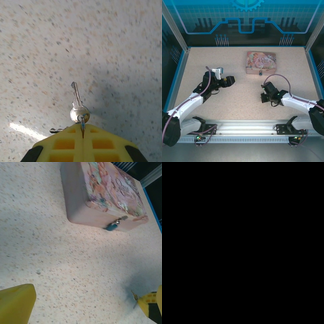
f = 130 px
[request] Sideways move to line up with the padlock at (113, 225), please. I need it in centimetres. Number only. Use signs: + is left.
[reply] -4.8
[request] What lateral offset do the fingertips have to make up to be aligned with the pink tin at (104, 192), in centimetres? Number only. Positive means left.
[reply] -1.8
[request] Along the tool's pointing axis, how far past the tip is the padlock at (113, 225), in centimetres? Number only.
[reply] 27.1
